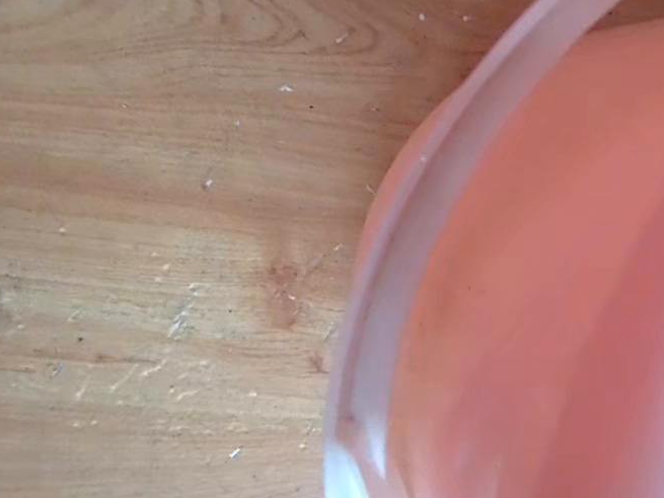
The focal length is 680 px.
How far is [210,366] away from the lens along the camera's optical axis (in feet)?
0.98

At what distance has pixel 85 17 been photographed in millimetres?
297

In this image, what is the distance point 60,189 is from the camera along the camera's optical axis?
30.1cm

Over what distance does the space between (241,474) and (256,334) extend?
5.3 cm

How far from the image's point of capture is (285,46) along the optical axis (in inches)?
11.55

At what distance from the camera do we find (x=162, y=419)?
302 millimetres

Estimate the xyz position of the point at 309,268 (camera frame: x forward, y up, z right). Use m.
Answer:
(0.296, -0.007, -0.006)

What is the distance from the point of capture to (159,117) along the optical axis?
0.30 meters

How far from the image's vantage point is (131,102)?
298mm

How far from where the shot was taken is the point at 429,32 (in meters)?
0.29

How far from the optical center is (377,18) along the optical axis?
0.952 ft

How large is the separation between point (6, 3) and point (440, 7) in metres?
0.15

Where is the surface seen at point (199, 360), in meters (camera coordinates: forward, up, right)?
(0.300, -0.041, -0.047)

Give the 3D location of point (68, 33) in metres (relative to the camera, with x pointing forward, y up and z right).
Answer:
(0.298, 0.074, -0.089)
